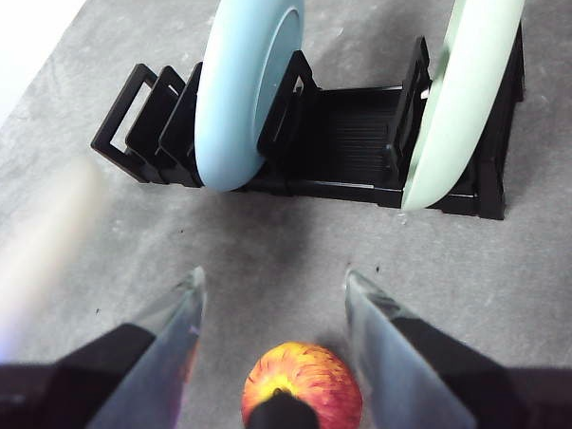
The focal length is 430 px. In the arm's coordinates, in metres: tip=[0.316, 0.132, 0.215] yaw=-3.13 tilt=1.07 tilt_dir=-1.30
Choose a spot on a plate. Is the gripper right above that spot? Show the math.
Plate: at (259, 22)
Where the gripper would land: (402, 406)
Error right in the picture ≈ -0.024 m
Error up in the picture ≈ 0.196 m
Picture right, in the arm's axes = (cos(yaw), sin(yaw)) = (cos(-3.13), sin(-3.13)) = (-1.000, -0.012)
Picture up, in the arm's axes = (-sin(yaw), cos(yaw)) = (0.012, -1.000)
Move = error right × picture right + error up × picture up = -0.024 × (-1.000, -0.012) + 0.196 × (0.012, -1.000) = (0.026, -0.196) m
New position = tip + move = (0.316, 0.132) + (0.026, -0.196) = (0.342, -0.064) m
Distance to move = √(0.026² + (-0.196)²) = 0.198 m
Lined up (within 0.02 m)? 0.198 ≥ 0.02, so no
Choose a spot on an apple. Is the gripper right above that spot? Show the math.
Apple: at (303, 370)
Where the gripper would land: (402, 406)
Error right in the picture ≈ -0.045 m
Error up in the picture ≈ 0.012 m
Picture right, in the arm's axes = (cos(yaw), sin(yaw)) = (cos(-3.13), sin(-3.13)) = (-1.000, -0.012)
Picture up, in the arm's axes = (-sin(yaw), cos(yaw)) = (0.012, -1.000)
Move = error right × picture right + error up × picture up = -0.045 × (-1.000, -0.012) + 0.012 × (0.012, -1.000) = (0.045, -0.011) m
New position = tip + move = (0.316, 0.132) + (0.045, -0.011) = (0.361, 0.121) m
Distance to move = √(0.045² + (-0.011)²) = 0.046 m
Lined up (within 0.02 m)? 0.046 ≥ 0.02, so no
